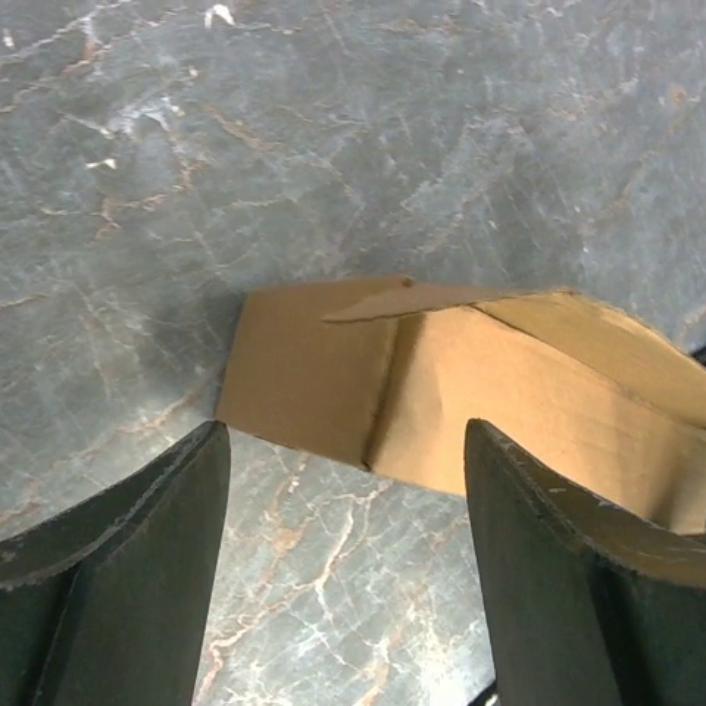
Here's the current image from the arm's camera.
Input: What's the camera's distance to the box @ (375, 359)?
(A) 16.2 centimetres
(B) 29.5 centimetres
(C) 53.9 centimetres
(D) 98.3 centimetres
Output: A
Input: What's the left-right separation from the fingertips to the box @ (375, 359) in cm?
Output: Right by 0.8 centimetres.
